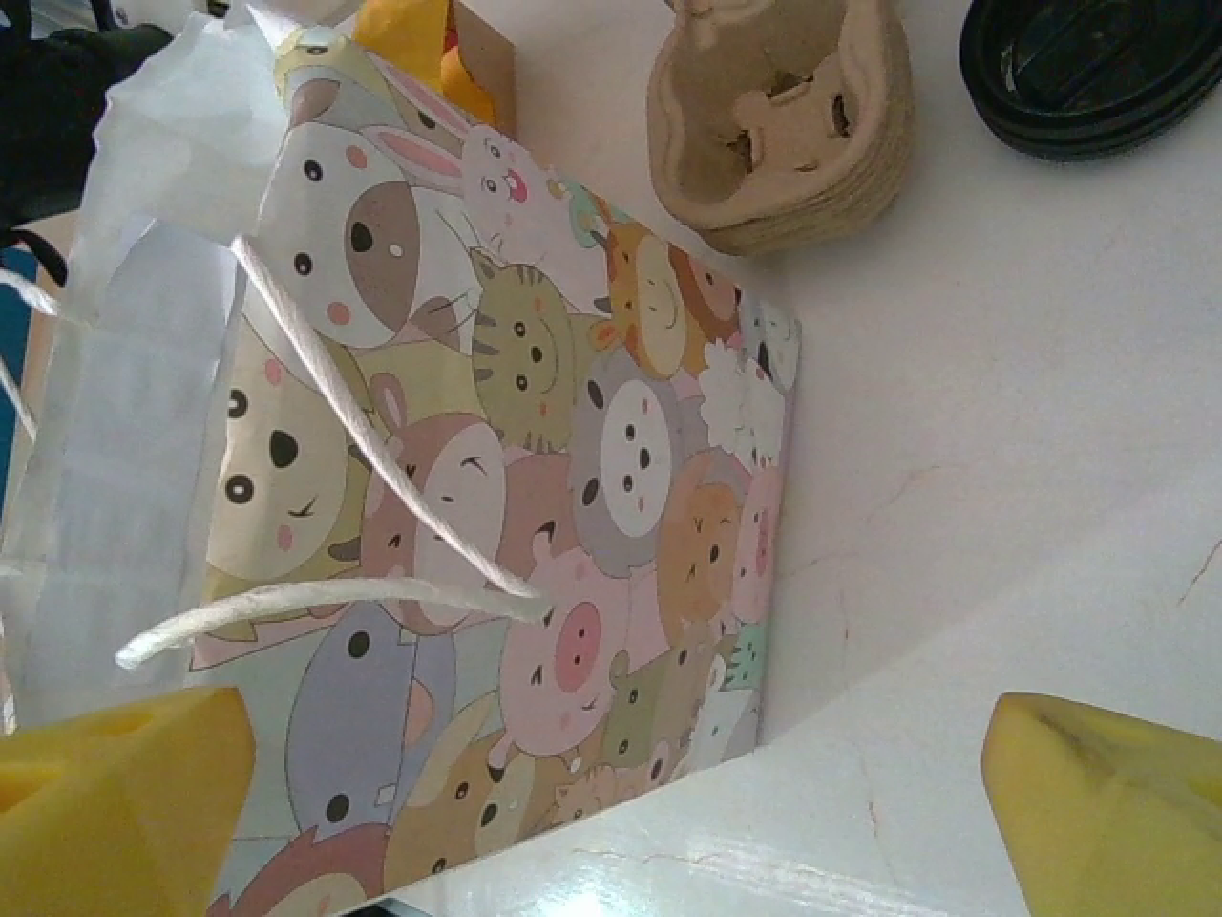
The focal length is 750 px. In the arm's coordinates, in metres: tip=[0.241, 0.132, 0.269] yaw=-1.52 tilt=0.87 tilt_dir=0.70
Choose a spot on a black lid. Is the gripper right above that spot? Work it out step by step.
Black lid: pixel (1093, 63)
Going straight down, the gripper lands at: (993, 643)
Error right in the picture: about 0.057 m
Error up in the picture: about 0.216 m
Picture right, in the arm's axes = (cos(yaw), sin(yaw)) = (cos(-1.52), sin(-1.52)) = (0.051, -0.999)
Picture up, in the arm's axes = (-sin(yaw), cos(yaw)) = (0.999, 0.051)
Move = error right * picture right + error up * picture up = 0.057 * (0.051, -0.999) + 0.216 * (0.999, 0.051) = (0.219, -0.046) m
Goal = tip + move = (0.241, 0.132) + (0.219, -0.046) = (0.460, 0.086) m
Distance to move = sqrt(0.219^2 + (-0.046)^2) = 0.224 m
Lined up (within 0.02 m)? 0.224 >= 0.02, so no
